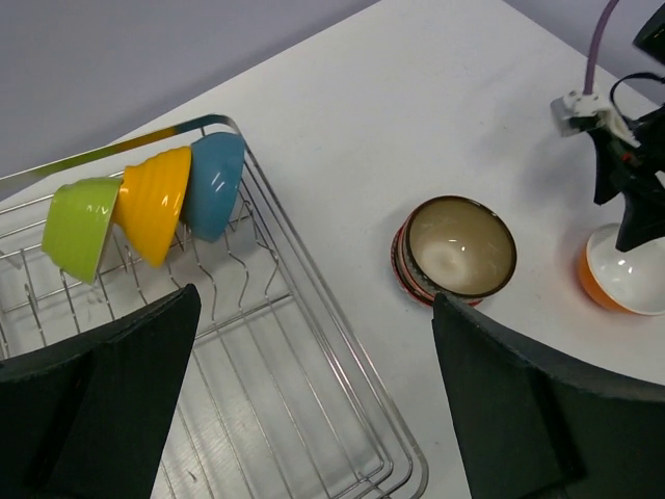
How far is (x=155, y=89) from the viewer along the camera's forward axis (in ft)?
1.75

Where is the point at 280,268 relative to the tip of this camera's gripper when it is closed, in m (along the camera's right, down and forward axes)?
(-0.054, 0.002, 0.331)

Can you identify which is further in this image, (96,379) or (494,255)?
(494,255)

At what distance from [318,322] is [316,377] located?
6.0 centimetres

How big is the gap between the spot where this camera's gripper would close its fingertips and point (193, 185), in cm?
26.7

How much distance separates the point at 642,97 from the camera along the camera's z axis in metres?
0.69

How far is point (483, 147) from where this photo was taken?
59.8 cm

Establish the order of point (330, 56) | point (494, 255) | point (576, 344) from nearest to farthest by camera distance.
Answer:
point (494, 255) < point (576, 344) < point (330, 56)

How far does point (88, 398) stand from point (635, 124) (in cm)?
51.0

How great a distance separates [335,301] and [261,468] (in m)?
0.18

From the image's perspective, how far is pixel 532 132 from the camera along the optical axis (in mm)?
622

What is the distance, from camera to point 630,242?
438mm

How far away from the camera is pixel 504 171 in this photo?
0.58 m

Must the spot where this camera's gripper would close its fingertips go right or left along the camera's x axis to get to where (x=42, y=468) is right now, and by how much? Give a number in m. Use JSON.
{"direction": "left", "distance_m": 0.046}

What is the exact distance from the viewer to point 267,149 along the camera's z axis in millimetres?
553

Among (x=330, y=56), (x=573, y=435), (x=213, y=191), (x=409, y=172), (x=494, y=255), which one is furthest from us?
(x=330, y=56)

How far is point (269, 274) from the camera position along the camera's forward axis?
475 millimetres

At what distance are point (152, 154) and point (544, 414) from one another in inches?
21.77

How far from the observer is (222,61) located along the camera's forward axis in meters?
0.58

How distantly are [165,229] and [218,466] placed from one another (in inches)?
9.04

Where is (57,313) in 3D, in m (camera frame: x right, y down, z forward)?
(-0.290, 0.065, 0.428)

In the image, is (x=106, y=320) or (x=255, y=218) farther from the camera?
(x=255, y=218)

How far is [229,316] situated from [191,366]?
0.209 feet

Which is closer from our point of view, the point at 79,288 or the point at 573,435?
the point at 573,435

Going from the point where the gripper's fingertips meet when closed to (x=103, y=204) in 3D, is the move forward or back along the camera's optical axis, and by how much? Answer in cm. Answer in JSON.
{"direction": "forward", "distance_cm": 20.2}

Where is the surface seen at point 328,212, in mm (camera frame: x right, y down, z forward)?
(-3, -50, 520)

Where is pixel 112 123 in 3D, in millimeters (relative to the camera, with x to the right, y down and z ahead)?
(-284, -168, 524)
